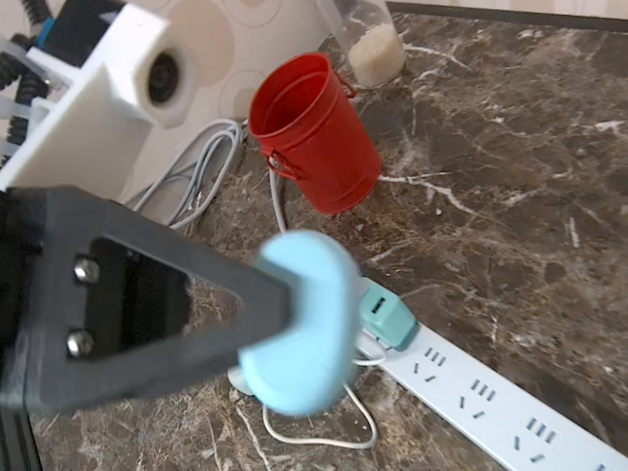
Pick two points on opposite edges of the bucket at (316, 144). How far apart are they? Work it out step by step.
True size: about 9.6 cm
Edges: (268, 162), (356, 114)
Size in pixels = sqrt((356 - 268)^2 + (162 - 114)^2) = 100 px
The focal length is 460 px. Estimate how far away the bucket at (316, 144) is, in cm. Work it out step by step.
Depth = focal length * true size / size in pixels = 460 * 9.6 / 100 = 44.2 cm
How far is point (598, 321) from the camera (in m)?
0.321
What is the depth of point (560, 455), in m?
0.268
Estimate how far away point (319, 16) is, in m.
0.741
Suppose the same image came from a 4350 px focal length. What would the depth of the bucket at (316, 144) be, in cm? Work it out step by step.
Depth = focal length * true size / size in pixels = 4350 * 9.6 / 100 = 417.6 cm
